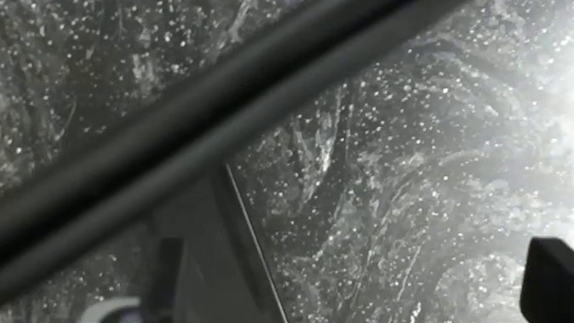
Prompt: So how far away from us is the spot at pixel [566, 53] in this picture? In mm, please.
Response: 296 mm.

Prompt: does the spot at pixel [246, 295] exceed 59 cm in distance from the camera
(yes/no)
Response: No.

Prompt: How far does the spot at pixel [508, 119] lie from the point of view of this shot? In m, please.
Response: 0.299 m.

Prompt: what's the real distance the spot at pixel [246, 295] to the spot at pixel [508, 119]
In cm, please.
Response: 14.8 cm.

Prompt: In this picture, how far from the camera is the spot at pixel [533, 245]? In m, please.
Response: 0.159 m.

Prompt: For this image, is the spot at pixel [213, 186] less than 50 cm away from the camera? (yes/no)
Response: Yes.

